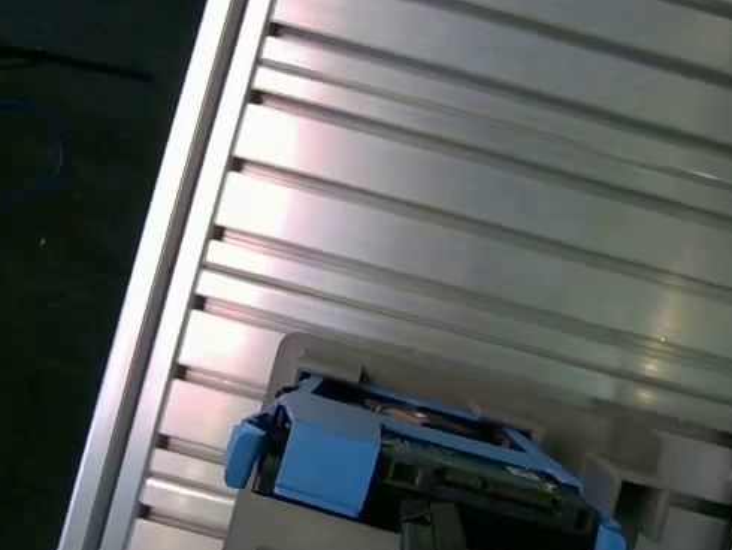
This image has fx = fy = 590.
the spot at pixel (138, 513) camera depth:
32.9 centimeters
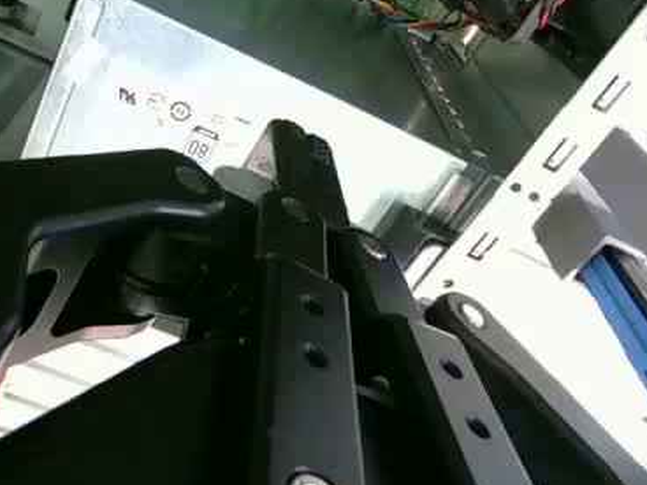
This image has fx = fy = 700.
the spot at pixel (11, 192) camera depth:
8.8 centimeters
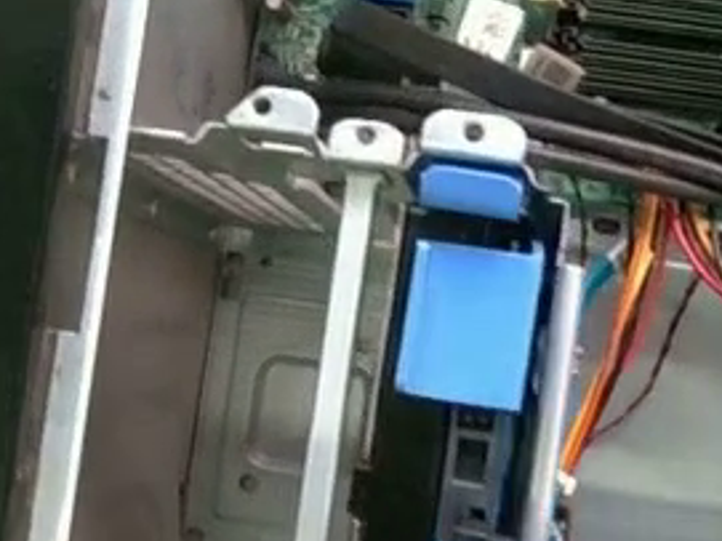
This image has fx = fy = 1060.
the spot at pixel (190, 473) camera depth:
32.8 centimeters
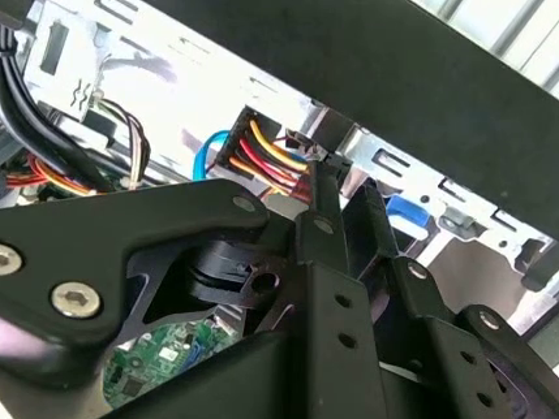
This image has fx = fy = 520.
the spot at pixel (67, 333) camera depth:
6.7 centimeters
